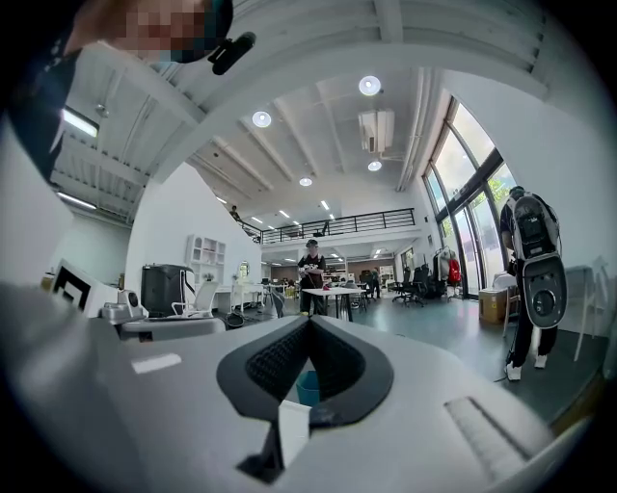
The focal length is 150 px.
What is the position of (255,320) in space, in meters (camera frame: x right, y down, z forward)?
(-1.227, 1.666, 2.837)

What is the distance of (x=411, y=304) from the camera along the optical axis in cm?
337.9

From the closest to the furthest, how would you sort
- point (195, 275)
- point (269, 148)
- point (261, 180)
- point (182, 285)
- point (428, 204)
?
point (182, 285) < point (195, 275) < point (428, 204) < point (269, 148) < point (261, 180)

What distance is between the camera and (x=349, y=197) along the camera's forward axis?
6.576m

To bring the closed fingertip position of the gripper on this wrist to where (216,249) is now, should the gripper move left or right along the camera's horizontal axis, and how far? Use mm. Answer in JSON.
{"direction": "left", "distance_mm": 2496}

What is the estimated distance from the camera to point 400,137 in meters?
3.898

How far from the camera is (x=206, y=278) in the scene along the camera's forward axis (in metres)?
3.022

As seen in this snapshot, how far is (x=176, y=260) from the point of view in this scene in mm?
2333

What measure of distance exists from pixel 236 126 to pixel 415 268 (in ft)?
26.768

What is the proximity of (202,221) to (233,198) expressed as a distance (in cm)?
534.3

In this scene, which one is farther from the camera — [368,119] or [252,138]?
[252,138]

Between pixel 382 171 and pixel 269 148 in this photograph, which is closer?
pixel 269 148

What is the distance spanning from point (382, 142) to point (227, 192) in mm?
7612

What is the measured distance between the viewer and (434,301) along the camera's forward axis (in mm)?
3128

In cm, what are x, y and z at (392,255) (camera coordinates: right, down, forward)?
(414.2, 61.2, 692.3)

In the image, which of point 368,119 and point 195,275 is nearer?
point 195,275

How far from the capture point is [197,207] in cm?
293.7

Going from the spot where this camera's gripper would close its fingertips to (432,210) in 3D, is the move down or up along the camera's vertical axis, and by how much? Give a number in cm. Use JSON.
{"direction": "up", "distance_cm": 119.2}

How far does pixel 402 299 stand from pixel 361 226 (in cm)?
334.4

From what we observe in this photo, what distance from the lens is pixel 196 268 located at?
2.764 metres

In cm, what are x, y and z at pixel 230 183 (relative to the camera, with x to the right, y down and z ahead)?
(-406.0, -301.7, 639.7)

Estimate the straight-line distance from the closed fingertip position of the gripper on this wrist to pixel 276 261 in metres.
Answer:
7.937

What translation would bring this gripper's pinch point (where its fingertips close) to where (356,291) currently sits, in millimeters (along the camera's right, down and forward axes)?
(591, 581, 1735)

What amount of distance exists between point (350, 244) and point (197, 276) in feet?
17.614

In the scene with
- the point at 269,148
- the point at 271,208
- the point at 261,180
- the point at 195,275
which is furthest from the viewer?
the point at 271,208

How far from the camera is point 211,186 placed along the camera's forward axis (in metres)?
6.406

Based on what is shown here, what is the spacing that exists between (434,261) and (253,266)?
5858mm
